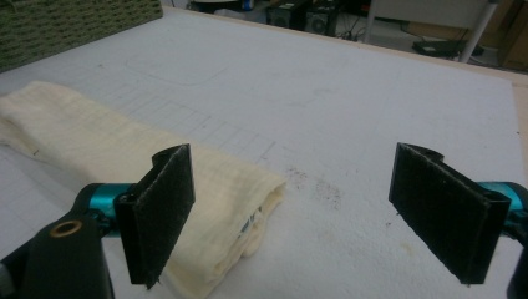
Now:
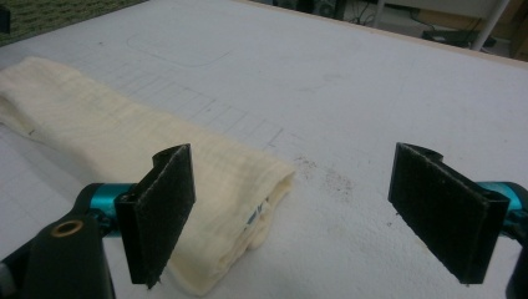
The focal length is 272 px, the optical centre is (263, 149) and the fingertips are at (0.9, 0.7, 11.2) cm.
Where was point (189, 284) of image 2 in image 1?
[187, 291]
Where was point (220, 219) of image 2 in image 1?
[215, 229]
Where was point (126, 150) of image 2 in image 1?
[126, 166]
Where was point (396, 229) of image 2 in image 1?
[383, 234]
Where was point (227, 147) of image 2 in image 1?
[221, 161]
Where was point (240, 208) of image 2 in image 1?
[234, 218]
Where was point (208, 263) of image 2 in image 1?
[204, 269]
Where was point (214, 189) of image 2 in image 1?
[210, 201]
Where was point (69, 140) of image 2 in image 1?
[72, 159]
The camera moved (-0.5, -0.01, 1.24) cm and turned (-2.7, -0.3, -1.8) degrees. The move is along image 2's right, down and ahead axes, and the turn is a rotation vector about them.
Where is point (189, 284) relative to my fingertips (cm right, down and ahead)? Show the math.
In image 1: (187, 291)
Lens distortion: small
With the camera's turn undone = (187, 291) rotated by (2.7, 0.3, 1.8) degrees = (186, 273)
Shift in y = 273 - 284 = -11 px
Pixels from centre = 273 - 149 = 124 px
Depth = (focal length * move down - pixels from centre * move ahead) / shift = (272 * (-0.01) - 124 * 1.24) / (-11) = (-2.72 - 153.76) / (-11) = -156.48 / (-11) = 14.2 cm
Right of the camera = (x - centre x) * depth / focal length = (189 - 263) * 14.2 / 272 = -3.9 cm
Down from the camera = (y - centre y) * depth / focal length = (284 - 149) * 14.2 / 272 = 7.0 cm
Offset = (right, down, depth) - fingertips = (-3.9, 7.0, 14.2) - (0.9, 0.7, 11.2) = (-4.8, 6.3, 3.0) cm
Is that point where the fingertips would close? no
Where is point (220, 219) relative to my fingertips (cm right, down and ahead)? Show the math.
In image 1: (215, 229)
Lens distortion: small
With the camera's turn undone = (215, 229) rotated by (2.7, 0.3, 1.8) degrees = (215, 214)
Shift in x = 215 - 220 = -5 px, too small to triangulate
Depth by eye: about 15.2 cm
Right of the camera = (x - centre x) * depth / focal length = (220 - 263) * 15.2 / 272 = -2.4 cm
Down from the camera = (y - centre y) * depth / focal length = (219 - 149) * 15.2 / 272 = 3.9 cm
Offset = (right, down, depth) - fingertips = (-2.4, 3.9, 15.2) - (0.9, 0.7, 11.2) = (-3.3, 3.2, 4.0) cm
Is that point where the fingertips would close? no
